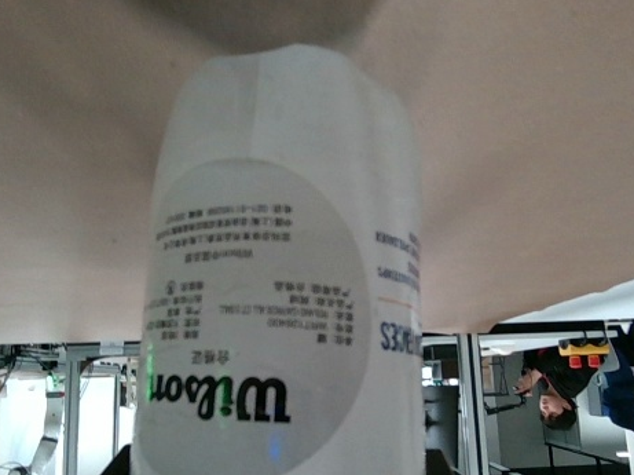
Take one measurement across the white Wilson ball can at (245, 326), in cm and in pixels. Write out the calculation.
True size ~ 6.8 cm
Edge pixels: (145, 326), (420, 326)
Size in the image = 420 - 145 = 275 px
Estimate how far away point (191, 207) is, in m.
0.13
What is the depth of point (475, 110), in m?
0.21
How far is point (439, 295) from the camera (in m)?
0.70
